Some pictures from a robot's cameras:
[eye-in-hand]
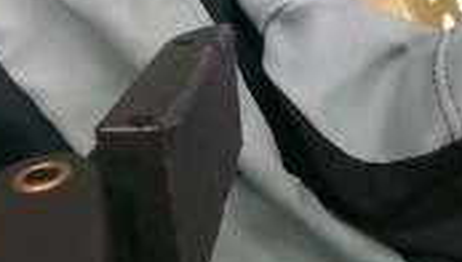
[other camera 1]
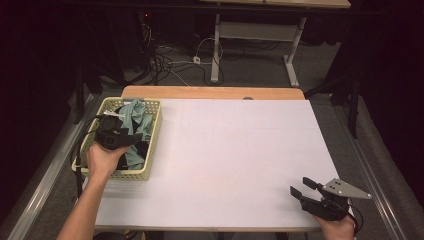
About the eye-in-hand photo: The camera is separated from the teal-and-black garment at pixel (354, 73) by 0.137 meters.
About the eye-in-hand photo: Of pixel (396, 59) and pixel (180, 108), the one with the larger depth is pixel (396, 59).
